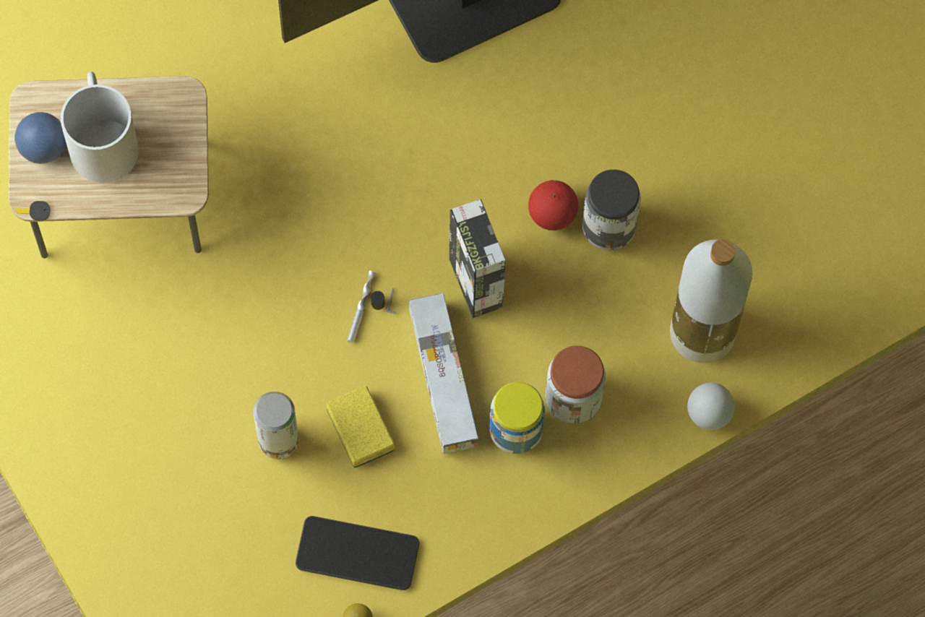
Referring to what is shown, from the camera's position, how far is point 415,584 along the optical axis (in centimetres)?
413.7

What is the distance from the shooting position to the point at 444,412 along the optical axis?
13.697ft

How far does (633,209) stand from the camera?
4186 millimetres

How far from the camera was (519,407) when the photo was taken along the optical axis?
4107mm

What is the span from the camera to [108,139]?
413.9cm

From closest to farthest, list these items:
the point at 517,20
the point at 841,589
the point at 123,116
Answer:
the point at 123,116 → the point at 517,20 → the point at 841,589

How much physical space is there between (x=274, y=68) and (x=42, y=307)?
46.2 cm

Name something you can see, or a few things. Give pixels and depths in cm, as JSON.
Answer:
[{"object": "cap", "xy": [377, 300], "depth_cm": 423.9}, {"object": "bottle", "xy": [710, 300], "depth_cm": 402.0}]

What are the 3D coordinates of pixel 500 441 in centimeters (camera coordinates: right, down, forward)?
(4.9, 17.4, 416.6)

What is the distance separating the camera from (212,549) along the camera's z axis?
415.0cm

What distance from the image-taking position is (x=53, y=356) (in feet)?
13.895

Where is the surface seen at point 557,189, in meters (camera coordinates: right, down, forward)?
(0.127, -0.158, 4.256)

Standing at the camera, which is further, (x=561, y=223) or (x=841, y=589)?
(x=841, y=589)

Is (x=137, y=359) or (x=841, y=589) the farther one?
(x=841, y=589)

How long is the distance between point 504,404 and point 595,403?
13.1 centimetres

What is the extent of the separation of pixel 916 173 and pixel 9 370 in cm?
124.9

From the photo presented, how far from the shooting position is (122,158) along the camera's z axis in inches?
160.39

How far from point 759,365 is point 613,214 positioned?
28.7 centimetres
